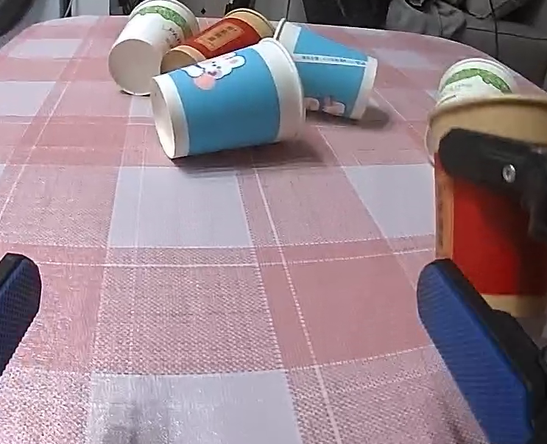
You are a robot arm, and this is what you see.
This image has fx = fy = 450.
Query: How far do you reckon the tablecloth at <121, 226> is from the spot at <48, 327>, in centimeters? Answer in JSON.
Result: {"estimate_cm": 8.2}
Query: What is the depth value of the spot at <406, 305>, in centimeters? Answer in JSON.
Result: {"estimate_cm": 22.1}
